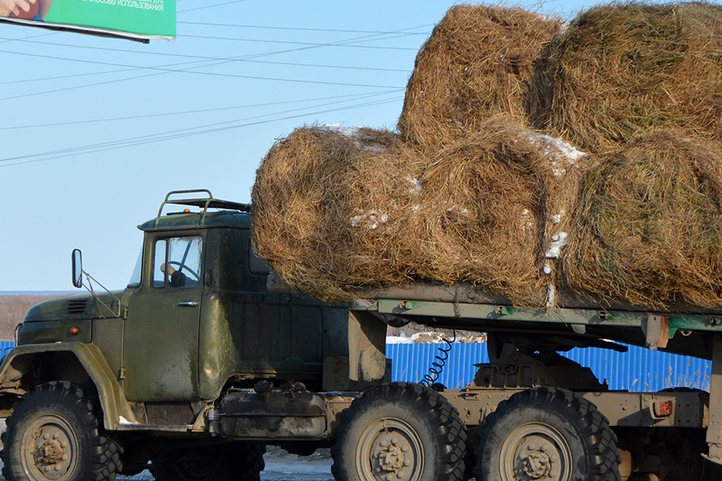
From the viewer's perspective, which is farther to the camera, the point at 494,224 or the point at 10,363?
the point at 10,363

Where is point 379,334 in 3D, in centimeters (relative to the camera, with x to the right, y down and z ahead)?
(16, 80, 1829)

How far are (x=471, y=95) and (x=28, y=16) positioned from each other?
19.2 meters

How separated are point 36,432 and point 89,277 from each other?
1535 millimetres

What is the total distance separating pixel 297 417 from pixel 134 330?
227cm

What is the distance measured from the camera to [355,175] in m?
17.2

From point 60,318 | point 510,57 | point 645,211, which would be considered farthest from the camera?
point 60,318

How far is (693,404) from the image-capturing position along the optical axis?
52.8 ft

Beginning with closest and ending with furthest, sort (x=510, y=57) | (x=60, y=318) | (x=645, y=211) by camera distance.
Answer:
(x=645, y=211)
(x=510, y=57)
(x=60, y=318)

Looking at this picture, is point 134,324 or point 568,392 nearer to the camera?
point 568,392

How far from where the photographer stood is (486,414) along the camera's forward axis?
17.1 m

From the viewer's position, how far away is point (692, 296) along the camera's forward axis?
1458 cm

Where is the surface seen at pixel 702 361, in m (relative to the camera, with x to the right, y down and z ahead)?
(7.59, 2.69, 48.02)

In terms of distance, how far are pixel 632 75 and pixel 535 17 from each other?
219 centimetres

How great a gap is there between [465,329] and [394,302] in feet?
3.21

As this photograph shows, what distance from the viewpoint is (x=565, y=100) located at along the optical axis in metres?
16.6

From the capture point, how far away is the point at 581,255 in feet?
50.1

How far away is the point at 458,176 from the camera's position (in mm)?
16492

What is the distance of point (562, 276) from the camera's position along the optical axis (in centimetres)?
1562

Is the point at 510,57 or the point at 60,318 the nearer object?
the point at 510,57

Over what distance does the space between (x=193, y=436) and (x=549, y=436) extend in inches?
198

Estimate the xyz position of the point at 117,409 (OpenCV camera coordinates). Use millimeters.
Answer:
(-2214, 1537, 19572)

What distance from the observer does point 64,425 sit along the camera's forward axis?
1987 centimetres
